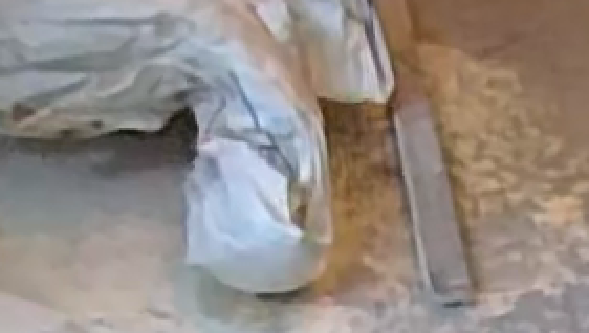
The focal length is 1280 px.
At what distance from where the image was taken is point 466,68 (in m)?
1.005

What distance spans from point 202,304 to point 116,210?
0.113 metres

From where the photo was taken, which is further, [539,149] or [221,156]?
[539,149]

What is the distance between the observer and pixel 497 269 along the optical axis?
2.675 ft

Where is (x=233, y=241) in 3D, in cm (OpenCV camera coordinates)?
(-3.6, 4.5, 75.2)

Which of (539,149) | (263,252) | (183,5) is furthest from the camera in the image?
(539,149)

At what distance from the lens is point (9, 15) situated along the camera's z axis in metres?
0.814

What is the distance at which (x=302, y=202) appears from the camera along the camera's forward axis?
78.0 cm

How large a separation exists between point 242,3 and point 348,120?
116 millimetres

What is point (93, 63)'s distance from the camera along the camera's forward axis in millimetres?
821

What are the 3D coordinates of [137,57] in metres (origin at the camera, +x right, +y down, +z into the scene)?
(-0.102, -0.070, 0.822)

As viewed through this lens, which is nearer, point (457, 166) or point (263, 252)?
point (263, 252)

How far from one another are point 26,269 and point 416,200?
26.1 centimetres

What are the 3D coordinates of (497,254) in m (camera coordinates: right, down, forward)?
(0.131, 0.057, 0.827)

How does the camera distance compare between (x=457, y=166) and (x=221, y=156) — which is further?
(x=457, y=166)

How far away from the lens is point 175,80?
0.822 m

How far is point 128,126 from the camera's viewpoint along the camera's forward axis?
836mm

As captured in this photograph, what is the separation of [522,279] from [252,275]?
17.5 centimetres

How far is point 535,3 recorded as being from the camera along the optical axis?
107.8 centimetres

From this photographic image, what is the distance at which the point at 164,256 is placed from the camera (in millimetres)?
830

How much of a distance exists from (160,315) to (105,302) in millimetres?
36

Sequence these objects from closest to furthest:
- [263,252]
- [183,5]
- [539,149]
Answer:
[263,252]
[183,5]
[539,149]

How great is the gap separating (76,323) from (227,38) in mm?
203
